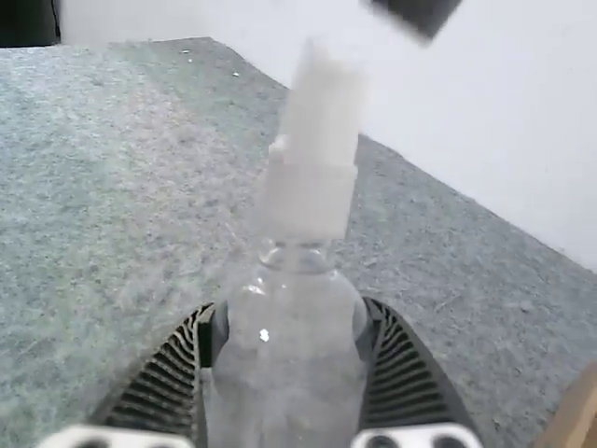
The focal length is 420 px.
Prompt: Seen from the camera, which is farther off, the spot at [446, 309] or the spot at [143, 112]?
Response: spot at [143, 112]

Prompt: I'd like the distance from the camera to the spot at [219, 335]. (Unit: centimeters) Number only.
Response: 10.7

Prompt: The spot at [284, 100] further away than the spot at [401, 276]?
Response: Yes.

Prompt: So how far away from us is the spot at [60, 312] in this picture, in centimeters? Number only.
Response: 24.6

